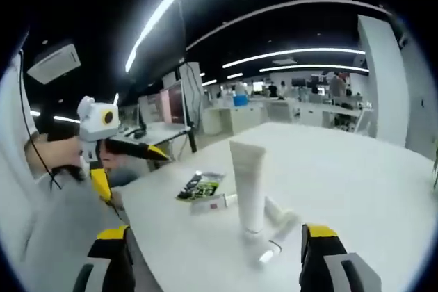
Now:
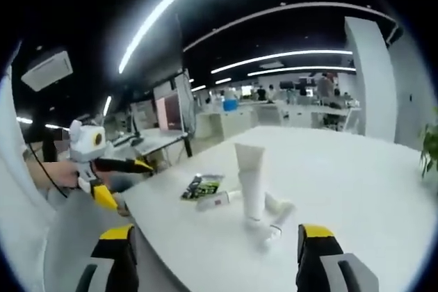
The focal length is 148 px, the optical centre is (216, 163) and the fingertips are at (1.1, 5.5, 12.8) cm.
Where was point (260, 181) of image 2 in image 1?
[258, 186]
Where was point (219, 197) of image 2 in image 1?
[216, 200]
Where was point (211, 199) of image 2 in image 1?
[206, 202]
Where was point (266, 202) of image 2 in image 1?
[266, 211]
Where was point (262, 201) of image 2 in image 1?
[261, 211]
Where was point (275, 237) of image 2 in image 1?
[274, 255]
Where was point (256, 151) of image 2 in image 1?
[255, 152]
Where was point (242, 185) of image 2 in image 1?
[238, 191]
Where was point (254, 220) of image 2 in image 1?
[251, 232]
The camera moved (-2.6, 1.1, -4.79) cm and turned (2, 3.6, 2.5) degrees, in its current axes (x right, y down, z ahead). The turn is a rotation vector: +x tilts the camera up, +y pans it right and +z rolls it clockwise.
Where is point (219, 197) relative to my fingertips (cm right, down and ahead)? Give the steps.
Same point in image 1: (216, 200)
Lens distortion: small
Corrected for the turn = (216, 200) rotated by (-2, -3.6, -2.5) degrees = (208, 206)
Shift in x = 208 - 219 = -11 px
Pixels from centre = 208 - 216 = -8 px
Depth = (focal length × move right - pixels from centre × move ahead) / shift = (148 × (-2.6) - (-8) × (-4.79)) / (-11) = (-384.8 - 38.32) / (-11) = -423.12 / (-11) = 38.5 cm
Right of the camera ≈ 0.8 cm
Down from the camera ≈ 9.0 cm
From the fingertips = (right, down, depth) - fingertips = (0.8, 9.0, 38.5) - (1.1, 5.5, 12.8) = (-0.3, 3.5, 25.7) cm
Between the fingers? no
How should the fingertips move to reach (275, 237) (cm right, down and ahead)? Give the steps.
Same point in image 1: (274, 255)
Lens distortion: too large to triangulate
Estimated depth ≈ 26.1 cm
Right of the camera ≈ 12.3 cm
Down from the camera ≈ 15.5 cm
From the fingertips = (right, down, depth) - fingertips = (12.3, 15.5, 26.1) - (1.1, 5.5, 12.8) = (11.2, 10.0, 13.3) cm
Between the fingers? no
